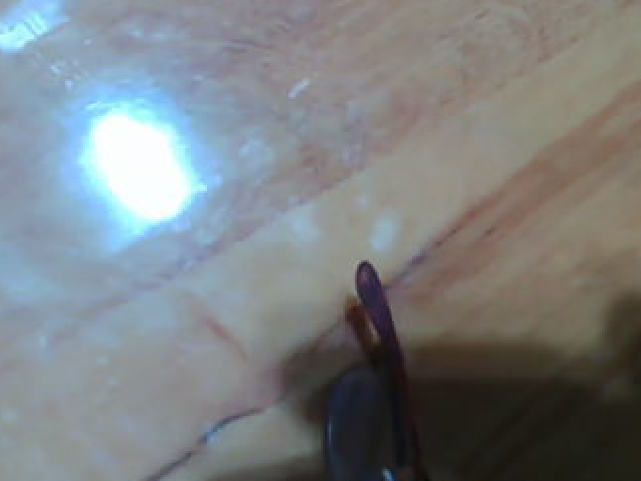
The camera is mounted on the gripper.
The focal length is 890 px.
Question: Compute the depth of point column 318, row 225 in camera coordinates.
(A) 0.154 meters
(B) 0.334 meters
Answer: B

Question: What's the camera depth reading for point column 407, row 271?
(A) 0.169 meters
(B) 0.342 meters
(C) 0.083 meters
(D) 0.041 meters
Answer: B

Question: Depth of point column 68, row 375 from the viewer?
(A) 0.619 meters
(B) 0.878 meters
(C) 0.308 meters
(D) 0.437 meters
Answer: C

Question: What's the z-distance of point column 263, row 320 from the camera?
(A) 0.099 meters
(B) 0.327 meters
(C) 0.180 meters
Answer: B

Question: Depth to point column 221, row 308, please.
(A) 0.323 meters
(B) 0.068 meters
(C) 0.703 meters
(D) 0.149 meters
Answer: A

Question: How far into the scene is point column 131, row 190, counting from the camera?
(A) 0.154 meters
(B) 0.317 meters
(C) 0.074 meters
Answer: B

